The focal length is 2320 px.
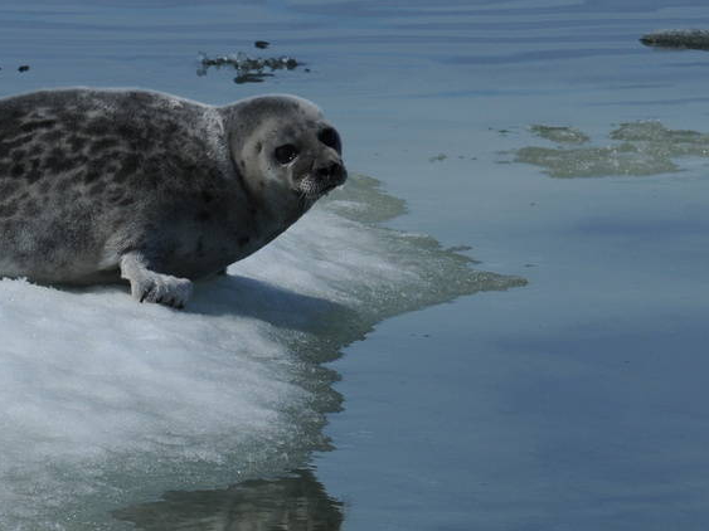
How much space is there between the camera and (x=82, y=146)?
784 centimetres

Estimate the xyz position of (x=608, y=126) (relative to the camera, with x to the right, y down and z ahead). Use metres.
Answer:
(1.29, -0.71, 11.92)

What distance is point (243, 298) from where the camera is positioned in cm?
789

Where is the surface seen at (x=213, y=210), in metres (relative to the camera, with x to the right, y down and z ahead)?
(-0.48, -0.18, 7.82)

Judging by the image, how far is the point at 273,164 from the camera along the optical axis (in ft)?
25.6

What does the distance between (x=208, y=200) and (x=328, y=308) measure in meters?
0.58

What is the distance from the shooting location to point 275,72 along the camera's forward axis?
534 inches

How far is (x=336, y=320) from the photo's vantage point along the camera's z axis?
7.90 m

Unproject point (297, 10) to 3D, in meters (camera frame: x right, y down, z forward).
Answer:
(-0.40, -1.80, 16.41)

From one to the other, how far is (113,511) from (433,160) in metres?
5.54

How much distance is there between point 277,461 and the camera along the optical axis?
622 cm

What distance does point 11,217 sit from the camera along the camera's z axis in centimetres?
765

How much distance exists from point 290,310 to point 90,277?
2.27 feet

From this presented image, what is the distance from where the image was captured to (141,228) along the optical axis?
302 inches

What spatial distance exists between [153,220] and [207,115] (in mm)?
566

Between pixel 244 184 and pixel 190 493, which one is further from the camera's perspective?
pixel 244 184

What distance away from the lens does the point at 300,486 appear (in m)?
6.03

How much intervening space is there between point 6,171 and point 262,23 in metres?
8.15

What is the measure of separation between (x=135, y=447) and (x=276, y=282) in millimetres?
2120
